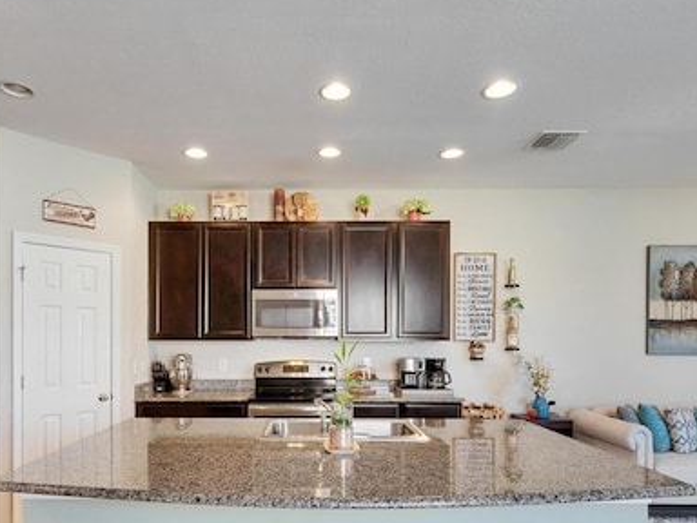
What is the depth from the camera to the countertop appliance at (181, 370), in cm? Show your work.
Edges: (182, 353), (182, 393)
Physical size across the view ≈ 35.1 cm
Apparent size = 393 - 353 = 40 px
Focal length ≈ 530 px
Distance from the camera = focal length × physical size / apparent size = 530 × 35.1 / 40 = 465.1 cm
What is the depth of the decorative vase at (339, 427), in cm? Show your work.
Edges: (341, 403), (340, 451)
Physical size across the view ≈ 19.9 cm
Apparent size = √((341 - 340)² + (451 - 403)²) = 48 px
Distance from the camera = focal length × physical size / apparent size = 530 × 19.9 / 48 = 219.7 cm
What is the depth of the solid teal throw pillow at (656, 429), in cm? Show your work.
Edges: (641, 403), (668, 451)
Physical size across the view ≈ 43.2 cm
Apparent size = √((668 - 641)² + (451 - 403)²) = 55 px
Distance from the camera = focal length × physical size / apparent size = 530 × 43.2 / 55 = 416.3 cm
